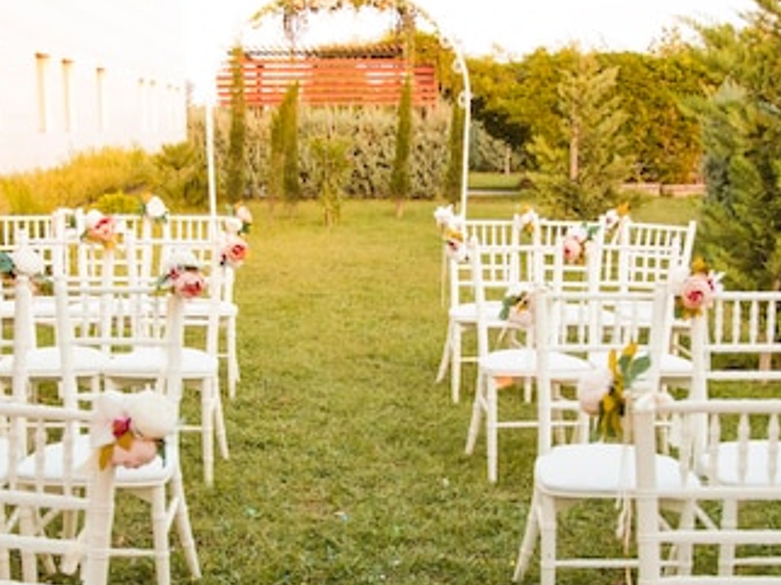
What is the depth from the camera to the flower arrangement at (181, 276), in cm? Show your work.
Edge pixels: (156, 281), (207, 281)
Physical size across the view ≈ 19.4 cm
Size in the image = 207 - 156 = 51 px
Focal length ≈ 1090 px
Depth = focal length * physical size / size in the image = 1090 * 19.4 / 51 = 414.6 cm
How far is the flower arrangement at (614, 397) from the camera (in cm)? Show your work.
Edge pixels: (638, 343), (600, 435)
Physical size across the view ≈ 27.6 cm
Size in the image = sqrt((638 - 600)^2 + (435 - 343)^2) = 100 px
Depth = focal length * physical size / size in the image = 1090 * 27.6 / 100 = 300.8 cm
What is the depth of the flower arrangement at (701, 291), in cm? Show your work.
Edge pixels: (710, 268), (682, 317)
Physical size across the view ≈ 20.4 cm
Size in the image = sqrt((710 - 682)^2 + (317 - 268)^2) = 56 px
Depth = focal length * physical size / size in the image = 1090 * 20.4 / 56 = 397.1 cm
